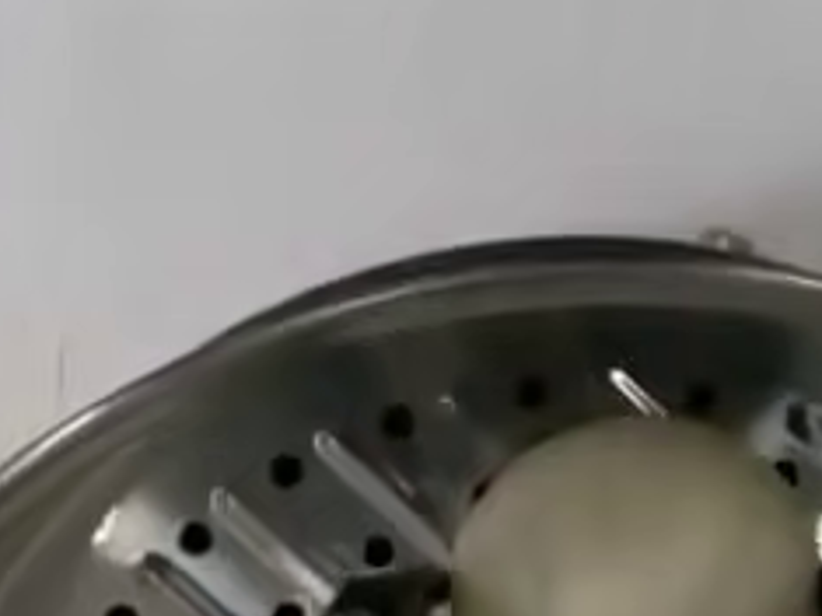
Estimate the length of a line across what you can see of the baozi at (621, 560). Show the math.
Real size: about 7.2 cm
Edges: (456, 560), (816, 560)
Size in the image = 816 - 456 = 360 px
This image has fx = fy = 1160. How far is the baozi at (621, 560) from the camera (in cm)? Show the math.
Depth = focal length * real size / size in the image = 1160 * 7.2 / 360 = 23.2 cm
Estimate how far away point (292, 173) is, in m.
0.376
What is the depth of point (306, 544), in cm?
23.5
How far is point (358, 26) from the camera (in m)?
0.374
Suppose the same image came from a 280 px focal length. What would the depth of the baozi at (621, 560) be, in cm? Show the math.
Depth = focal length * real size / size in the image = 280 * 7.2 / 360 = 5.6 cm
